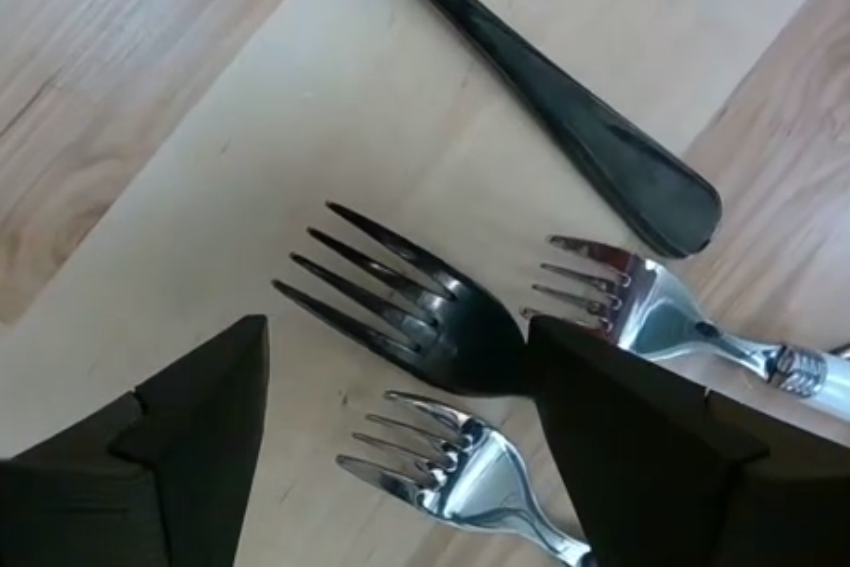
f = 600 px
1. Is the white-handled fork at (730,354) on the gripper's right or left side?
Right.
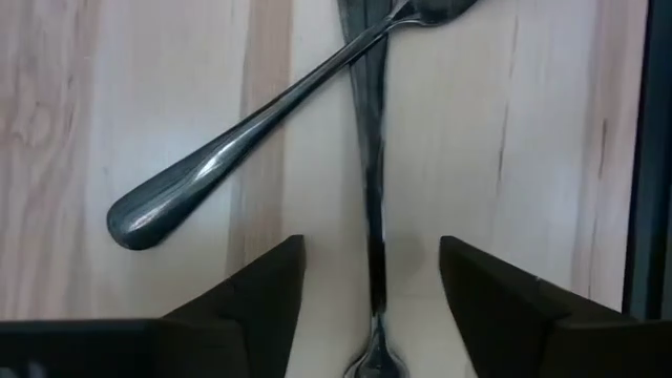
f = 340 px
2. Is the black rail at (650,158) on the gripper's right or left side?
Right.
